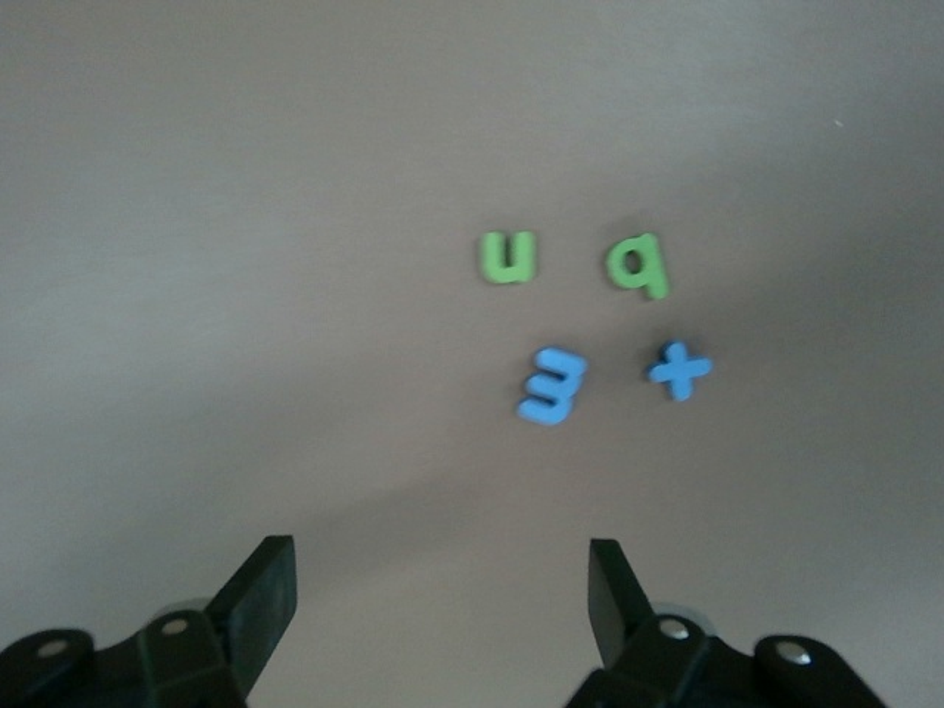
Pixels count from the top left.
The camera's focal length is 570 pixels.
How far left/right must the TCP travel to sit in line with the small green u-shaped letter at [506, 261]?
To be in line with the small green u-shaped letter at [506, 261], the fingertips should slide 0.025 m to the right.
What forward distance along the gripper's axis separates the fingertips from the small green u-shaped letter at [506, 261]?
The remaining forward travel before the fingers are even with the small green u-shaped letter at [506, 261] is 0.123 m.
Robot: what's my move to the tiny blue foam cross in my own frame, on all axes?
The gripper-frame move from the fingertips to the tiny blue foam cross is 0.111 m to the right, 0.048 m up and 0.124 m forward.
